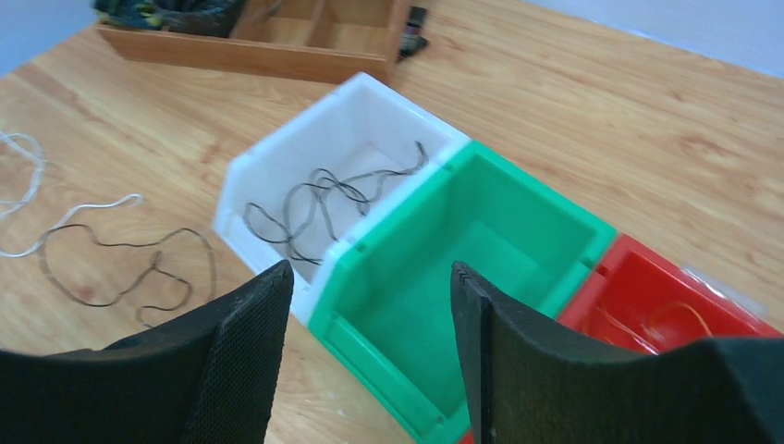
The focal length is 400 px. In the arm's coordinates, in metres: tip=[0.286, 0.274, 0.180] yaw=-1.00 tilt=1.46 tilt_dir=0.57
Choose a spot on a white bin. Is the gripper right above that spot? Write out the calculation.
White bin: pixel (352, 136)
Spot straight below the gripper: (384, 359)
Offset right in the image ~ -0.034 m
Offset up in the image ~ 0.211 m
Image right, in the arm's axes = (cos(yaw), sin(yaw)) = (cos(-1.00), sin(-1.00)) = (0.540, -0.841)
Image up, in the arm's axes = (-sin(yaw), cos(yaw)) = (0.841, 0.540)
Move = offset right * image right + offset up * image up = -0.034 * (0.540, -0.841) + 0.211 * (0.841, 0.540) = (0.159, 0.143) m
Goal = tip + move = (0.286, 0.274) + (0.159, 0.143) = (0.445, 0.417) m
Distance to move = sqrt(0.159**2 + 0.143**2) = 0.214 m
Lined up (within 0.02 m)? 0.214 >= 0.02, so no
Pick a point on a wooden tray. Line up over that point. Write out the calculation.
Wooden tray: pixel (327, 39)
Spot straight below the gripper: (384, 359)
Offset right in the image ~ -0.073 m
Offset up in the image ~ 0.381 m
Image right, in the arm's axes = (cos(yaw), sin(yaw)) = (cos(-1.00), sin(-1.00)) = (0.540, -0.841)
Image up, in the arm's axes = (-sin(yaw), cos(yaw)) = (0.841, 0.540)
Move = offset right * image right + offset up * image up = -0.073 * (0.540, -0.841) + 0.381 * (0.841, 0.540) = (0.281, 0.267) m
Goal = tip + move = (0.286, 0.274) + (0.281, 0.267) = (0.567, 0.541) m
Distance to move = sqrt(0.281**2 + 0.267**2) = 0.388 m
Already lined up (within 0.02 m)? 0.388 >= 0.02, so no
